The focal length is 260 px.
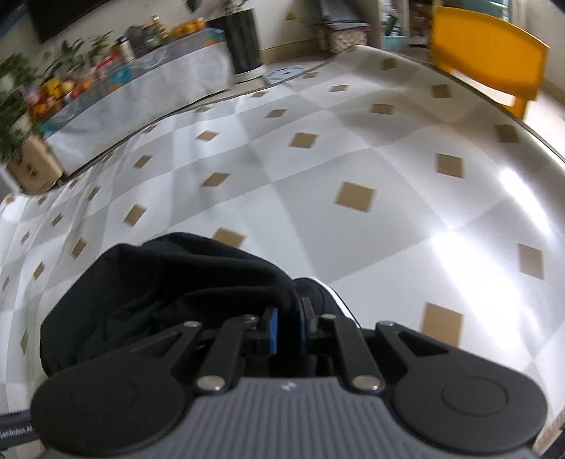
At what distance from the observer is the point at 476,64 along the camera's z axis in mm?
365

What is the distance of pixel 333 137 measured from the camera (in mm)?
424

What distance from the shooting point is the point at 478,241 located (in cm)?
25.5

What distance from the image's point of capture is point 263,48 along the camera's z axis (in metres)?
1.451

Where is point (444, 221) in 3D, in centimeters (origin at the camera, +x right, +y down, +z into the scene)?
(19.0, -2.7, 27.9)

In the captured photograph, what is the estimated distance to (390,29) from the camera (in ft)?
4.057

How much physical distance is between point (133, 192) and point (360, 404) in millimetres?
563

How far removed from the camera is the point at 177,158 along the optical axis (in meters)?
0.513

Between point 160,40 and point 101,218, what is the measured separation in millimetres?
1346

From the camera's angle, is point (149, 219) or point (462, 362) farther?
point (149, 219)

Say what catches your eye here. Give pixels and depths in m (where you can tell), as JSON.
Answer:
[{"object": "yellow chair", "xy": [487, 53]}, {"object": "black cylinder", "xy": [243, 43], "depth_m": 1.166}, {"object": "tablecloth", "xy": [352, 158], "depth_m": 0.370}, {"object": "cardboard box", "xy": [32, 170]}]

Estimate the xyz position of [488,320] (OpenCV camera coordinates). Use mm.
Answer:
(201, 77, 199)

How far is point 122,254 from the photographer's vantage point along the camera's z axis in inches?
7.88

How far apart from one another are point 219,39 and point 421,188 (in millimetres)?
1399

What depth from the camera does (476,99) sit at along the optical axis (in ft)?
1.213

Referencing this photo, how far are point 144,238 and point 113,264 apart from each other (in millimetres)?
203

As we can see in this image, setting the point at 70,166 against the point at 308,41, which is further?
the point at 308,41

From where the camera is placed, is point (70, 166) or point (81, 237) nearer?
point (81, 237)
